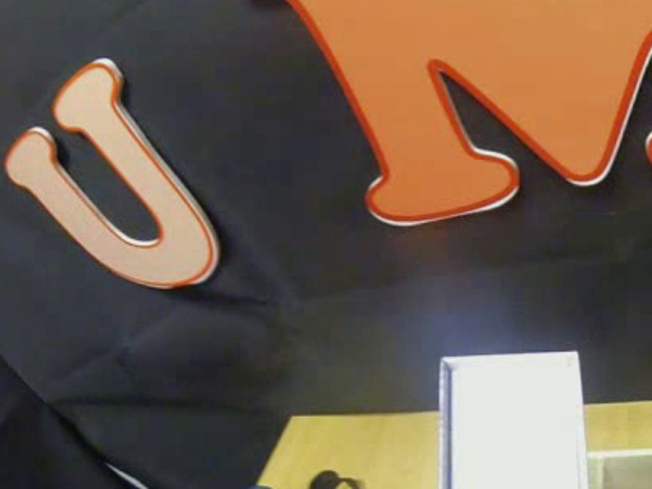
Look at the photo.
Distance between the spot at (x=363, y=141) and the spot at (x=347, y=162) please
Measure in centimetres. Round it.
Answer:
3 centimetres.
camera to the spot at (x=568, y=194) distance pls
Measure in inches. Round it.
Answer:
14 inches.
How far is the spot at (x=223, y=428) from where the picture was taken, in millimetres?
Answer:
856 millimetres.
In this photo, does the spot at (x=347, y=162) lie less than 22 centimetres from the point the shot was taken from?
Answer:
No.
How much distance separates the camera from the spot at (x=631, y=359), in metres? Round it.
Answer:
0.46 metres.
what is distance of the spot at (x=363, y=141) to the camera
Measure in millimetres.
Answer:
389 millimetres.
